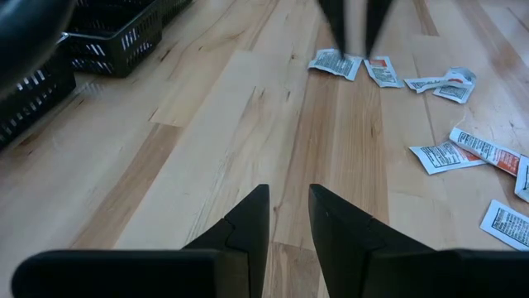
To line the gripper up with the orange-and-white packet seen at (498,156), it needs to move 0.19 meters right.
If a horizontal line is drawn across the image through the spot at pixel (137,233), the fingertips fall above it.
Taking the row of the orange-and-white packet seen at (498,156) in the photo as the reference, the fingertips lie below it.
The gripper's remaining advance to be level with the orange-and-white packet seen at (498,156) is 0.11 meters.
